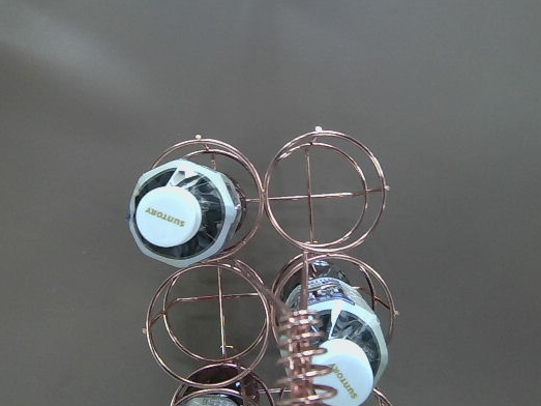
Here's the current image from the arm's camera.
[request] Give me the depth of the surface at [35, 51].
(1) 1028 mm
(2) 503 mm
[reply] (2)
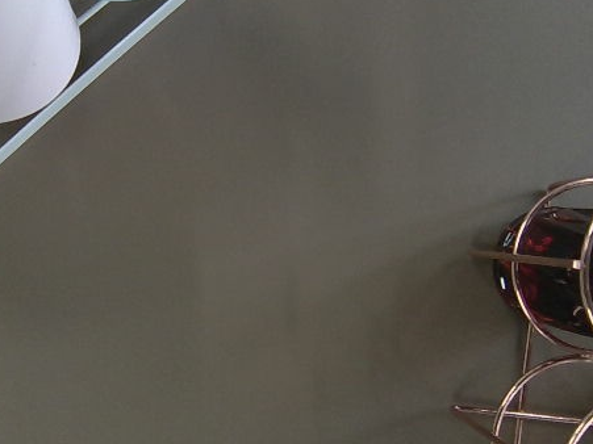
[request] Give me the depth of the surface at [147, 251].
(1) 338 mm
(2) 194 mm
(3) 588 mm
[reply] (1)
